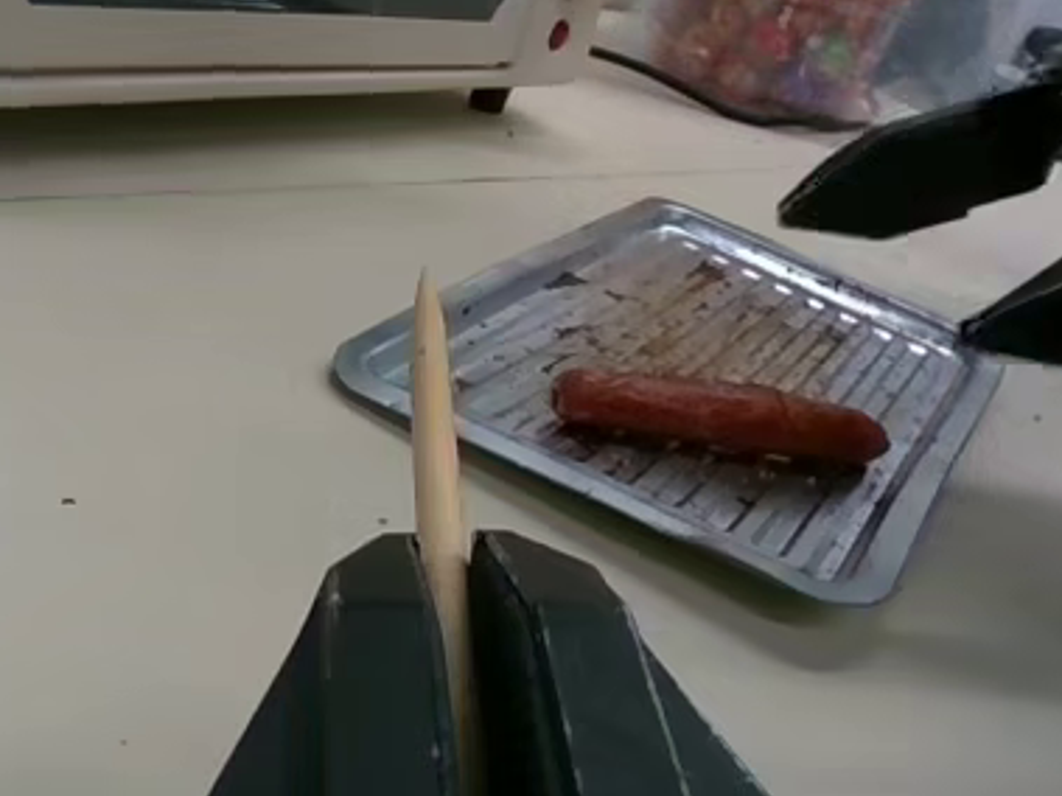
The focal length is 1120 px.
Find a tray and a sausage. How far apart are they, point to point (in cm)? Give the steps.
Tray: at (659, 287), depth ≈ 37.9 cm
Sausage: at (757, 421), depth ≈ 27.7 cm
Gap across the image ≈ 5.4 cm
Depth gap = 37.9 - 27.7 = 10.2 cm
Total distance = sqrt(gap across the image^2 + depth gap^2) = sqrt(5.4^2 + 10.2^2) = 11.5 cm
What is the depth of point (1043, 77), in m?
0.258
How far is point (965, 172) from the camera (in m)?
0.266
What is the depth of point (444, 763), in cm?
6.5
